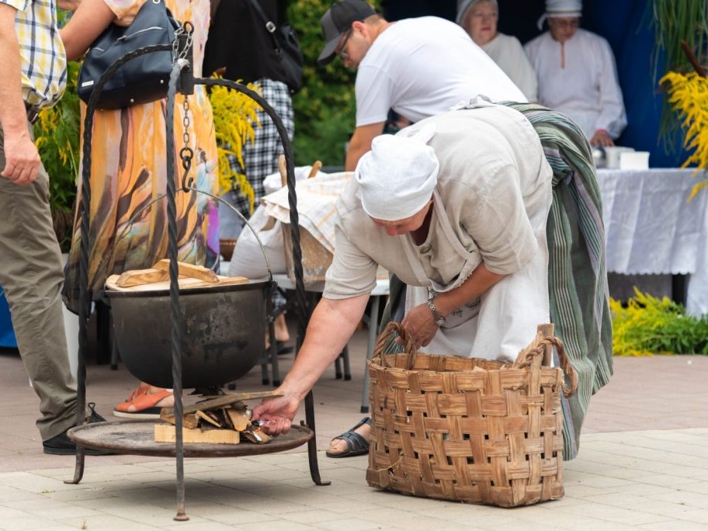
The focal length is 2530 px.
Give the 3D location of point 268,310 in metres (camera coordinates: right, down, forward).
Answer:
(-0.26, 0.14, 7.56)

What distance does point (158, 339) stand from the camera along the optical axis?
280 inches

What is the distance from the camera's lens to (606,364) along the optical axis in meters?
8.66

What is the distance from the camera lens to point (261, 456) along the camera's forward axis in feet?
29.5

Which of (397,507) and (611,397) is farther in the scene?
(611,397)

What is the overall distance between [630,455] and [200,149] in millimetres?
2291

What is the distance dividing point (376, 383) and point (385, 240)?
47 centimetres

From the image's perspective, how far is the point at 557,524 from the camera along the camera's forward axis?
6.81 metres

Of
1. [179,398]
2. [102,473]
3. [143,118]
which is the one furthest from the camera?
[143,118]

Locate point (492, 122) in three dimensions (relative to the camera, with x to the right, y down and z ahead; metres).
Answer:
(0.42, -0.44, 7.67)

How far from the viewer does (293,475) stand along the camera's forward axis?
820 cm

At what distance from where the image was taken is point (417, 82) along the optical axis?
10.2m

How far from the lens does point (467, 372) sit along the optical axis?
7048 mm

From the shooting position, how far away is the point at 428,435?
283 inches

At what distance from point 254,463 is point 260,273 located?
2.76m

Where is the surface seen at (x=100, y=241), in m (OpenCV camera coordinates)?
(-0.99, -0.10, 9.82)

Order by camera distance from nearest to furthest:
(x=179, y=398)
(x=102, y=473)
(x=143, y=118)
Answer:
(x=179, y=398), (x=102, y=473), (x=143, y=118)

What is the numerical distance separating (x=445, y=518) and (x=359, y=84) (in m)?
3.94

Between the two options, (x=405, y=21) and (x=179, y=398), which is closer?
(x=179, y=398)

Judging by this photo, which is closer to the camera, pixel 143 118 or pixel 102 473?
pixel 102 473

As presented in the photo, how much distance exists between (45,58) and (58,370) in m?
1.07

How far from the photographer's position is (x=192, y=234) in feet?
32.6

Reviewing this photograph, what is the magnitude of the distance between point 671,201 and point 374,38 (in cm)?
478
